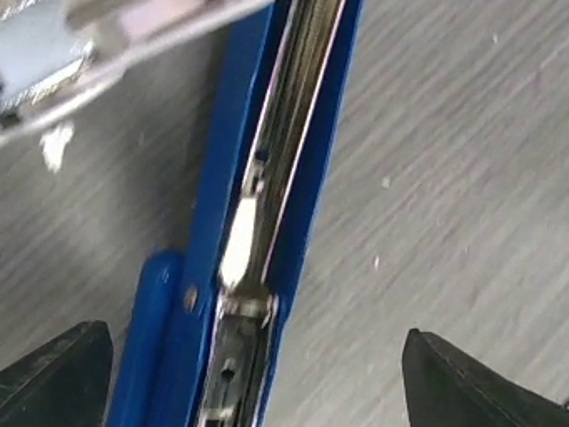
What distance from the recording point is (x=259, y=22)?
0.14 meters

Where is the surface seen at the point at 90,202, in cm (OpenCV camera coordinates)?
(-4.6, -0.2, 15.4)

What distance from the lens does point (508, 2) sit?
0.20 meters

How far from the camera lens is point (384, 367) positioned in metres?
0.20

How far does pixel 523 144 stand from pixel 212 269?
0.401 feet

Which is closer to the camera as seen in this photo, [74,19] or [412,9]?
[74,19]

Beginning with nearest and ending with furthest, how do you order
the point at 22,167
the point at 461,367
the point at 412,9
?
the point at 461,367 → the point at 22,167 → the point at 412,9

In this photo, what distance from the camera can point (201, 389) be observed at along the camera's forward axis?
0.472 ft

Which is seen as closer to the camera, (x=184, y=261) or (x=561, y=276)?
(x=184, y=261)

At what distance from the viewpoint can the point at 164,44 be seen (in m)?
0.11

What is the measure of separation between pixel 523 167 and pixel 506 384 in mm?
127

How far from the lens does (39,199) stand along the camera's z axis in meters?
0.15

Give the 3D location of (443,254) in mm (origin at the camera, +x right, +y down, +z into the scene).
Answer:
(50, 13, 207)

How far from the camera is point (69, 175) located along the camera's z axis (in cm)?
15.1

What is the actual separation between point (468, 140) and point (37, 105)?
128 mm

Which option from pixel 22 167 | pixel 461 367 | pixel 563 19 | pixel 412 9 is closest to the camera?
pixel 461 367

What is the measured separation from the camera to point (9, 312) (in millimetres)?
148

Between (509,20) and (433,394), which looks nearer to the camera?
(433,394)

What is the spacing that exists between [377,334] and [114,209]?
9.0 centimetres

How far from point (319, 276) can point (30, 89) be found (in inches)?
3.70

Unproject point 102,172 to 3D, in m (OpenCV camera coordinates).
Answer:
(-0.043, -0.009, 0.154)

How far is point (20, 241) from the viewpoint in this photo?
0.15m

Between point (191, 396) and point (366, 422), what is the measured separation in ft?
0.27
